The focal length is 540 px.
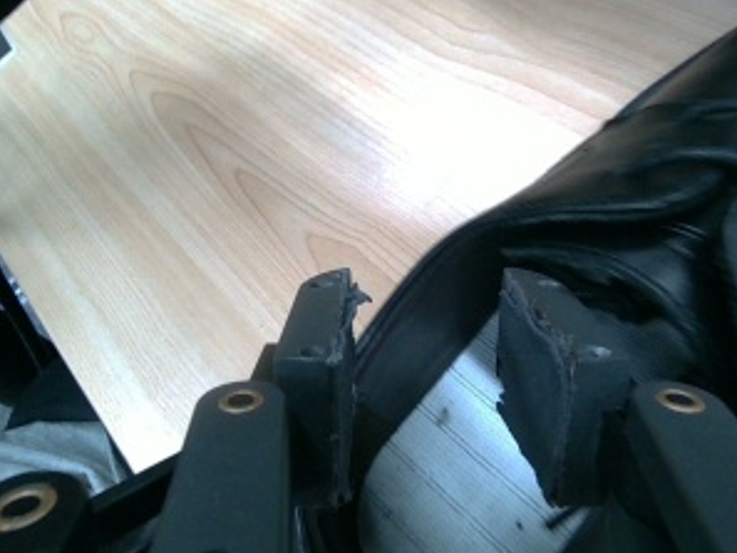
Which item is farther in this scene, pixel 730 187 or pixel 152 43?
pixel 152 43

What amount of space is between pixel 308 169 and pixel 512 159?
96 millimetres

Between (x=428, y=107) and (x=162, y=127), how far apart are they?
0.498 ft

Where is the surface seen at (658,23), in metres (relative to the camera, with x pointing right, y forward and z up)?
(0.127, 0.232, 0.111)

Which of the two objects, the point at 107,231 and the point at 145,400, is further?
the point at 107,231

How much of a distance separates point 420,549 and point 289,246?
0.138 m

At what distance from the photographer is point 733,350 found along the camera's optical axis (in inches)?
4.44

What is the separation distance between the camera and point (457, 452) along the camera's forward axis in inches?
7.70

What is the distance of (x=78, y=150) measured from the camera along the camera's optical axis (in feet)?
1.051

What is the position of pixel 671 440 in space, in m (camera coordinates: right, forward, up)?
(0.035, 0.060, -0.019)

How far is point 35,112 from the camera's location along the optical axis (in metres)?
0.345

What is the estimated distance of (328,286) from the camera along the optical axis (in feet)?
0.319

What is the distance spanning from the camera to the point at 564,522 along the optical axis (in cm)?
17.7

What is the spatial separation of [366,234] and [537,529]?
134 millimetres

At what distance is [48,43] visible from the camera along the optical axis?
0.367 metres

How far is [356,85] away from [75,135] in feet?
0.580

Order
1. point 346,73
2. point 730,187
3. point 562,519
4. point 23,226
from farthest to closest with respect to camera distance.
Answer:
1. point 23,226
2. point 346,73
3. point 562,519
4. point 730,187

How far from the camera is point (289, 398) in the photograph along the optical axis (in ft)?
0.246

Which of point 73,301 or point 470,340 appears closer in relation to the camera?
point 470,340

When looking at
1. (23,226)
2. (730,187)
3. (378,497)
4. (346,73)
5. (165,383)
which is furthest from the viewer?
(23,226)

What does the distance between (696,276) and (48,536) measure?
12.2cm

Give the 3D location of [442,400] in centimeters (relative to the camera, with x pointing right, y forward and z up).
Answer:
(2.8, 20.4, -4.7)

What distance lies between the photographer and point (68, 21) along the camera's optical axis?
370 mm
